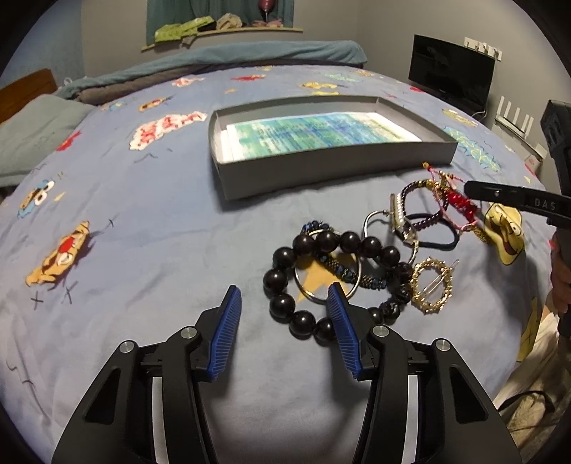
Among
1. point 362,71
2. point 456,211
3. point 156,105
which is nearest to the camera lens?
point 456,211

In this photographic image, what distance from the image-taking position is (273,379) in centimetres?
9.9

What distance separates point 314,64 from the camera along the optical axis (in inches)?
36.63

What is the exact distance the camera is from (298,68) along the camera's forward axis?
0.79 meters

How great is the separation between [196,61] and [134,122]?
28.11 inches

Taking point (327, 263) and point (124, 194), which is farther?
point (124, 194)

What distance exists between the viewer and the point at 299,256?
143 mm

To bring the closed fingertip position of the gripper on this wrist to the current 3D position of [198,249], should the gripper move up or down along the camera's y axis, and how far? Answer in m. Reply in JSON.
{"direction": "up", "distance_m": 0.025}

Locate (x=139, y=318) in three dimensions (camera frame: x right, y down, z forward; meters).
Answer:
(-0.088, 0.050, 0.104)

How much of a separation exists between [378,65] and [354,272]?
2.38 m

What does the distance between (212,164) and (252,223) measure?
0.368 ft

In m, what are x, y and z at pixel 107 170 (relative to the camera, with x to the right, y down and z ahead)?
(-0.261, -0.096, 0.234)

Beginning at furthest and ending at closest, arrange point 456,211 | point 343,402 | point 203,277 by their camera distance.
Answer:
point 456,211 > point 203,277 > point 343,402

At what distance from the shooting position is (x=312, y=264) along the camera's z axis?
14.3 cm

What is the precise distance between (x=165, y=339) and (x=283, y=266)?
8.3 cm

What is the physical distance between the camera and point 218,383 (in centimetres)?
9.4

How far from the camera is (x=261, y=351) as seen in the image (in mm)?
107

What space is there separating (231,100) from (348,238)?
44.0cm

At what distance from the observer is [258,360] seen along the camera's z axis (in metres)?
0.10

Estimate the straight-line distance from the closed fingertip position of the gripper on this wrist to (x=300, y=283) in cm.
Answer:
1.1

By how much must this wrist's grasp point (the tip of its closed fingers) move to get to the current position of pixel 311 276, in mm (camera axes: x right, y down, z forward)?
(17, -9, 8)

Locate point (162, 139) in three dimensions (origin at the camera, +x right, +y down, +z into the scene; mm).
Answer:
(-193, -153, 284)

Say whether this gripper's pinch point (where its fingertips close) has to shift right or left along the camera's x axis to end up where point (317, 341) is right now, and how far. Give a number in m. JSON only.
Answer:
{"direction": "right", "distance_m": 0.019}

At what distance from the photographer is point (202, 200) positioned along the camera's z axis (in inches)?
7.42

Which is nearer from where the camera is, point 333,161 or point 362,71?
point 333,161

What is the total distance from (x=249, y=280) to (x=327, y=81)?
0.70 m

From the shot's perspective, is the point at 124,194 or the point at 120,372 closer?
the point at 120,372
